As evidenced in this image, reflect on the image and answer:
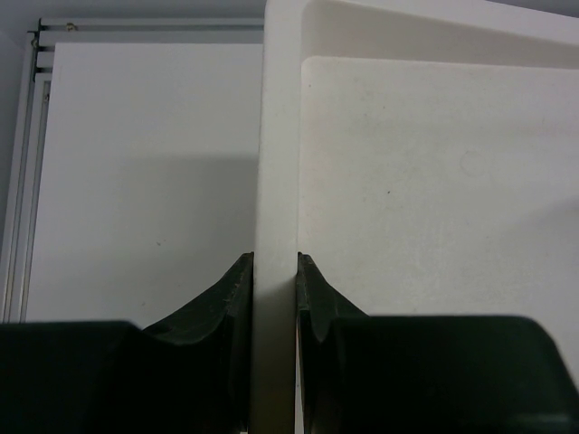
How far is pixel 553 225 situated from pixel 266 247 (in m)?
0.15

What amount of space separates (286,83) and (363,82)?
0.06m

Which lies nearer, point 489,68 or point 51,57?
point 489,68

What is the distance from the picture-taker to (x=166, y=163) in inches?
15.66

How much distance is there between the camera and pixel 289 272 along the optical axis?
0.12 meters

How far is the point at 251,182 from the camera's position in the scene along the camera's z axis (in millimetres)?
398

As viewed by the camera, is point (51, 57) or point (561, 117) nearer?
point (561, 117)

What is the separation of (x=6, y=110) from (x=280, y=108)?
1.473 feet

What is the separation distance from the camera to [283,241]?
0.12 meters

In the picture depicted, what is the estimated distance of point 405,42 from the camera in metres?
0.17

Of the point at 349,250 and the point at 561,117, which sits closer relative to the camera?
the point at 349,250

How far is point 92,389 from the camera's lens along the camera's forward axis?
0.03m

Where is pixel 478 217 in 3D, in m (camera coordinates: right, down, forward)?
(0.087, 0.000, 0.166)

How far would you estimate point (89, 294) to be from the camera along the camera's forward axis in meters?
0.37

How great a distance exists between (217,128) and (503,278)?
33.3 cm

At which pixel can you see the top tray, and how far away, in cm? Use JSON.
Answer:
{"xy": [277, 136], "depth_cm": 13.1}

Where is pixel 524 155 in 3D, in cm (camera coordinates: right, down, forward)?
(11.8, -3.1, 17.9)

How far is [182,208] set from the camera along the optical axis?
0.39 meters
